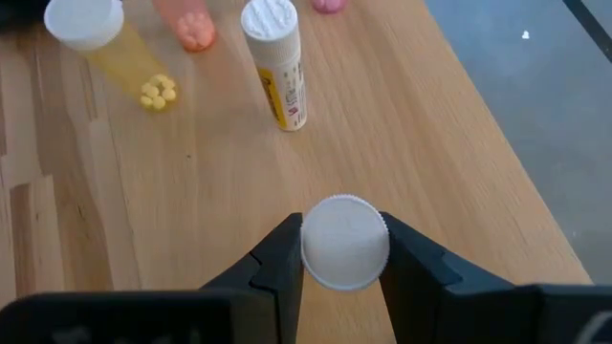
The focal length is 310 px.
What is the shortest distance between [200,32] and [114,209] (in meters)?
0.224

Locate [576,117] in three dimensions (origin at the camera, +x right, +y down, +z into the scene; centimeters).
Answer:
(107.1, -22.2, 124.8)

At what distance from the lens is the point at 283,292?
0.211 feet

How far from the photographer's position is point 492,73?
4.312 feet

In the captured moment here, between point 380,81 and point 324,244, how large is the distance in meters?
0.115

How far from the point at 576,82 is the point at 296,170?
163.2cm

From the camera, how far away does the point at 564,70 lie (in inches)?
51.52

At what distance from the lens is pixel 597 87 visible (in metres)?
1.281

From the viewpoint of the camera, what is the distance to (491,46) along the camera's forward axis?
1352mm

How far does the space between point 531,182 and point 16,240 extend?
43.0 centimetres

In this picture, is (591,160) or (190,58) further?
(591,160)

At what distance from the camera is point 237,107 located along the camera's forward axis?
0.561 ft

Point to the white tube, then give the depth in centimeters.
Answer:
[277, 62], 10.7 centimeters

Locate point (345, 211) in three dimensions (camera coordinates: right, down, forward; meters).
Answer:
(0.010, 0.012, 0.092)

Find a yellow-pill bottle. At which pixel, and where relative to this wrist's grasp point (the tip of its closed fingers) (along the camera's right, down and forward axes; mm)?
[114,48], offset (-90, -68, 15)

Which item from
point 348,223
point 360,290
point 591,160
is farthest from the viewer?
point 591,160

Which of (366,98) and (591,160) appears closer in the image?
(366,98)

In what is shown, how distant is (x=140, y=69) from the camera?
149 millimetres

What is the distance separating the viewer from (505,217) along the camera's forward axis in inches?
5.91
